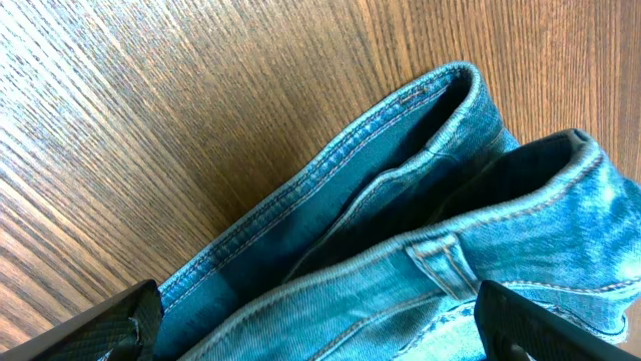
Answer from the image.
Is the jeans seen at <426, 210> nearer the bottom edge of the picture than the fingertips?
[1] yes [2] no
[2]
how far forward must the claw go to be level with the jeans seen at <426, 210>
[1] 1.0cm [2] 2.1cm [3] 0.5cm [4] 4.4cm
[4]
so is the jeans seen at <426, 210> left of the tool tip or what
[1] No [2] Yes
[1]
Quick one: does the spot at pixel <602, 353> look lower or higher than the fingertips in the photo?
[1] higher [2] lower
[2]
